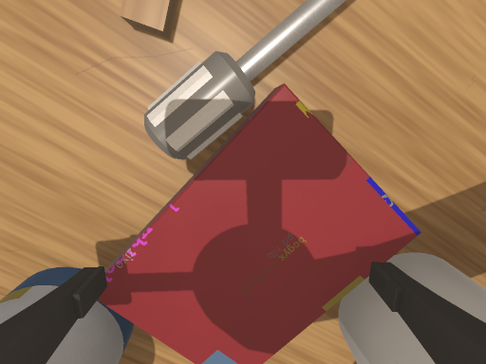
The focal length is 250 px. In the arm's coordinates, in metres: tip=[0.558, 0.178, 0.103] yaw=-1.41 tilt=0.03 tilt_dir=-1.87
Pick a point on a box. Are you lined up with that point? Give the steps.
Box: pixel (256, 241)
Spot straight below the gripper: (238, 254)
Error right in the picture ≈ 0.008 m
Error up in the picture ≈ 0.006 m
Picture right, in the arm's axes = (cos(yaw), sin(yaw)) = (cos(-1.41), sin(-1.41)) = (0.160, -0.987)
Picture up, in the arm's axes = (-sin(yaw), cos(yaw)) = (0.987, 0.160)
Move = error right * picture right + error up * picture up = 0.008 * (0.160, -0.987) + 0.006 * (0.987, 0.160) = (0.007, -0.007) m
Goal = tip + move = (0.558, 0.178) + (0.007, -0.007) = (0.565, 0.171) m
Length of the move = sqrt(0.007^2 + (-0.007)^2) = 0.010 m
Lined up (within 0.02 m)? 0.010 < 0.02, so yes
